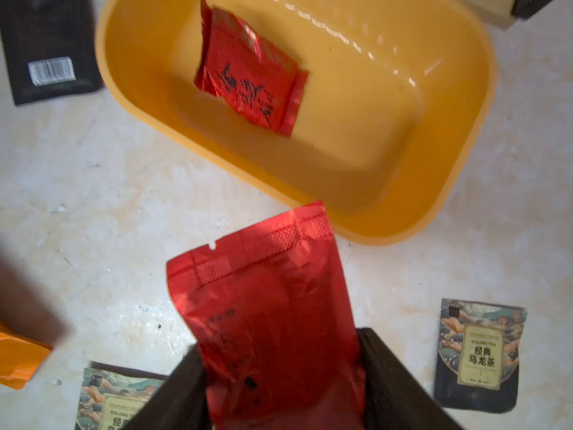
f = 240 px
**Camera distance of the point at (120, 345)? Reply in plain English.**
The distance between the lens and the point at (120, 345) is 213 mm.

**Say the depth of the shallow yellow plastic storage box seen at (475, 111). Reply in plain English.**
The depth at the shallow yellow plastic storage box seen at (475, 111) is 161 mm.

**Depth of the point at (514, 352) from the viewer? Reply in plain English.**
The point at (514, 352) has a depth from the camera of 226 mm.

